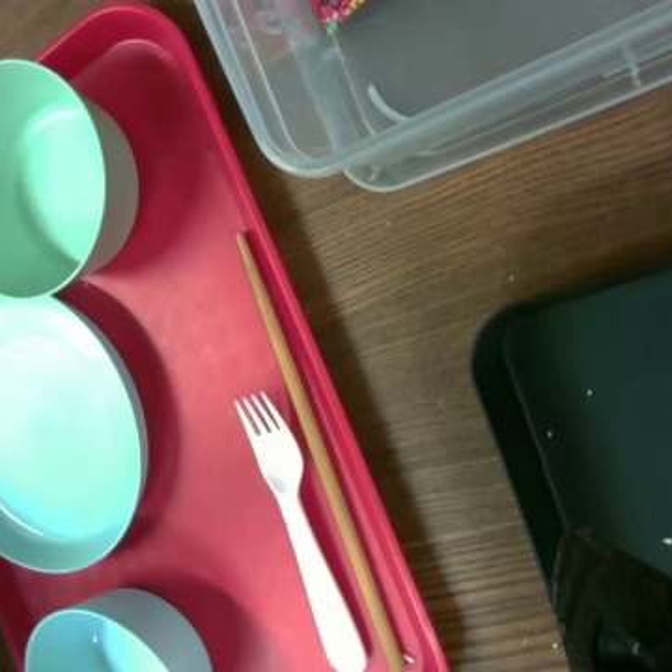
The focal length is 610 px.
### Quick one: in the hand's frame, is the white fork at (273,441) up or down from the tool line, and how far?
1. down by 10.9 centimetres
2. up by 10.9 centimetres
1

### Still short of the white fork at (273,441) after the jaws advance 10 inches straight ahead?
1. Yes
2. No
2

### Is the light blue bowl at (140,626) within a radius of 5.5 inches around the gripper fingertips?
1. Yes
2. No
2

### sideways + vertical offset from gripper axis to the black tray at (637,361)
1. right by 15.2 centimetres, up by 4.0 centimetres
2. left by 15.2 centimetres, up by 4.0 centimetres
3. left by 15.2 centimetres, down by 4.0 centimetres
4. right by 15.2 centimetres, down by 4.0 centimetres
4

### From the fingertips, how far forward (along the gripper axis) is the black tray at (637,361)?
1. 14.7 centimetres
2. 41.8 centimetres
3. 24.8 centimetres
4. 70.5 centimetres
1

